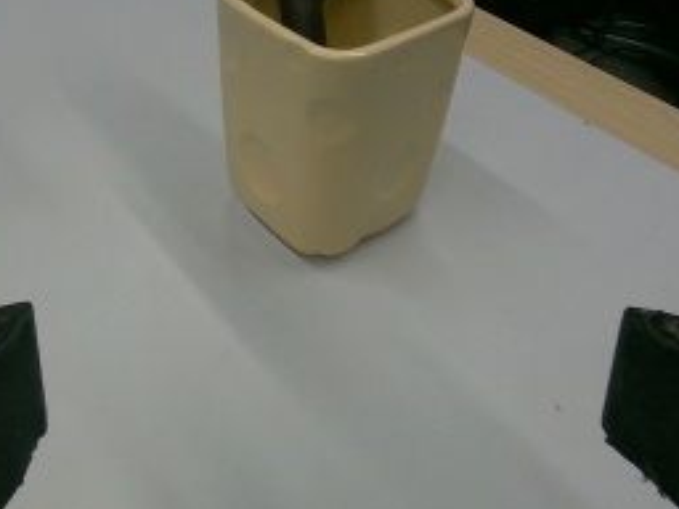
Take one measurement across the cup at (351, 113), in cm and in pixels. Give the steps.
Real span ≈ 9.6 cm
Opposite edges: (224, 113), (444, 113)
Span in the image = 444 − 224 = 220 px
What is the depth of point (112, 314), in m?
0.26
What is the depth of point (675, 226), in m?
0.30
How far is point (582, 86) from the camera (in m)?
0.41
